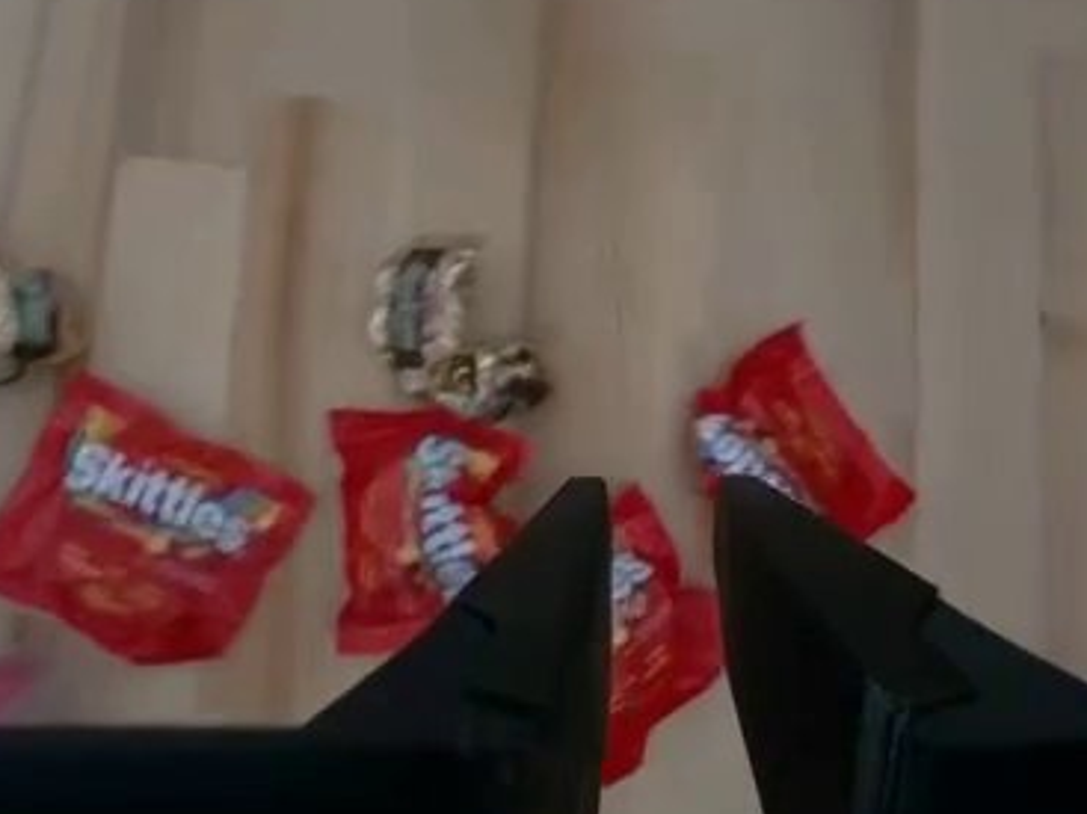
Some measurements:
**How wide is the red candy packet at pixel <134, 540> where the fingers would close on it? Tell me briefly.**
To fit around the red candy packet at pixel <134, 540>, the fingers should spread 0.08 m.

